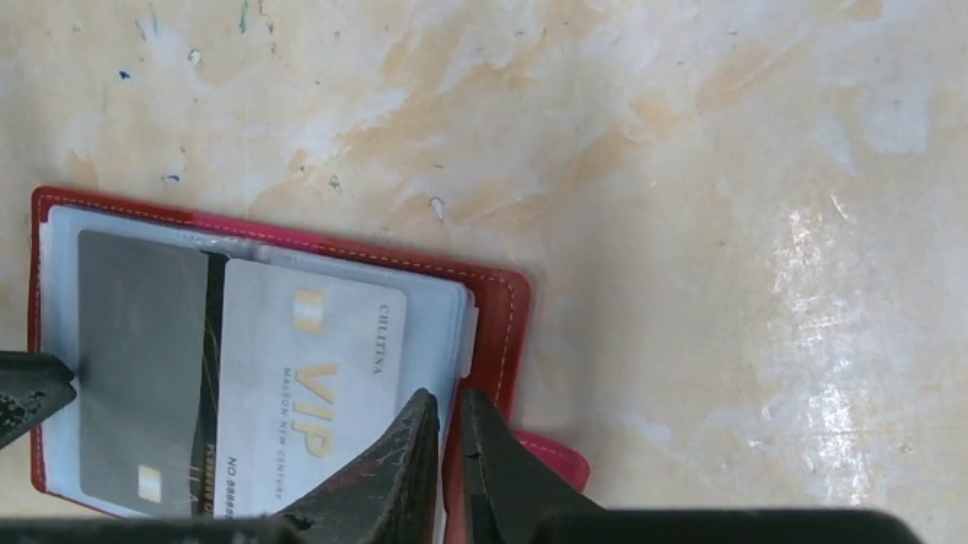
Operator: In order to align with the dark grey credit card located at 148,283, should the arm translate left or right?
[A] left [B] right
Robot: [A] left
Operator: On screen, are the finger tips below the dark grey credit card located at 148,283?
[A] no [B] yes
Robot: [B] yes
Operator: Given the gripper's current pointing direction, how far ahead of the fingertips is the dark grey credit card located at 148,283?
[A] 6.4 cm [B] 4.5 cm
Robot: [B] 4.5 cm
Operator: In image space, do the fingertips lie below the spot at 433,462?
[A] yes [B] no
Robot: [B] no
